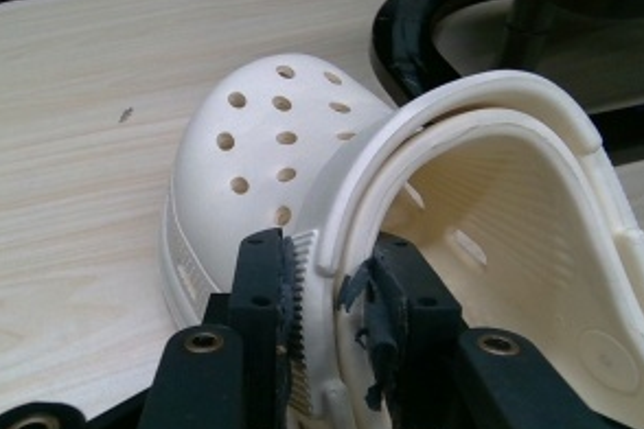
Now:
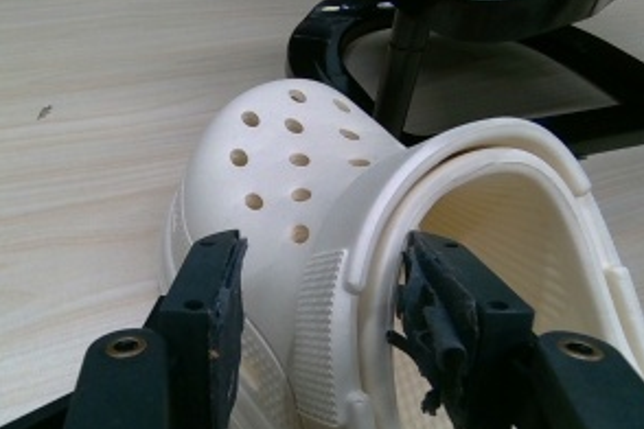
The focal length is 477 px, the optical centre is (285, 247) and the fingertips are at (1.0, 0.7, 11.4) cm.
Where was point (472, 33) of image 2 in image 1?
[594, 3]
